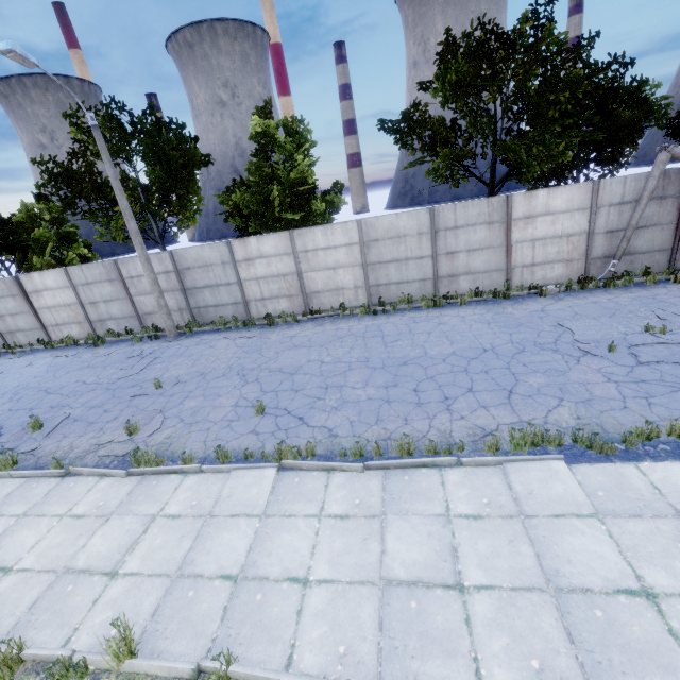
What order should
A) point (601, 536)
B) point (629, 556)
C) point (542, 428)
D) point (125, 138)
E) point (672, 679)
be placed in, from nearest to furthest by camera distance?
point (672, 679)
point (629, 556)
point (601, 536)
point (542, 428)
point (125, 138)

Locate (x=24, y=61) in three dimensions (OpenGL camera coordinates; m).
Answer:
(-9.49, 8.40, -10.24)

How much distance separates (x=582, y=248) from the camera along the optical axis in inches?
521

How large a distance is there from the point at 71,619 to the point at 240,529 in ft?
7.65

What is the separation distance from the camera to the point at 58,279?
16.9m

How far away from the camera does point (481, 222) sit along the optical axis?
13.4 m

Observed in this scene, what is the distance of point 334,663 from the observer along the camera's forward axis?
3.71m

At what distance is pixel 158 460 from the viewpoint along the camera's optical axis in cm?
726

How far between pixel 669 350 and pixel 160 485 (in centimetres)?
1186

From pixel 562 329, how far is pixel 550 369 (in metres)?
2.55

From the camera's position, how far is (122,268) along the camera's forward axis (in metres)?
16.1

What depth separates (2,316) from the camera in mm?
18141

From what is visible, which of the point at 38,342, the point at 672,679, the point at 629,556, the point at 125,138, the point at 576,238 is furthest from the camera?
the point at 38,342

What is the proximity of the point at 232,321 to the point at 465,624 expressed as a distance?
46.3 ft

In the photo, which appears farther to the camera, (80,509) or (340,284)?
(340,284)

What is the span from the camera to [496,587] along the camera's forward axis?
4.14 m

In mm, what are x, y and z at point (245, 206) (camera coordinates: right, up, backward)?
(-4831, 6851, -17469)

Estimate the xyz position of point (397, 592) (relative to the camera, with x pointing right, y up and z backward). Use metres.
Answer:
(0.73, -3.17, -4.27)

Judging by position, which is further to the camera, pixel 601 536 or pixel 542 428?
pixel 542 428

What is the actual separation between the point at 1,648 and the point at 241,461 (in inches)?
149

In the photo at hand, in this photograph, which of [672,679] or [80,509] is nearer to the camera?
[672,679]

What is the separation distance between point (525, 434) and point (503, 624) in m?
3.03

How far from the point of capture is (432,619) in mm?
3936
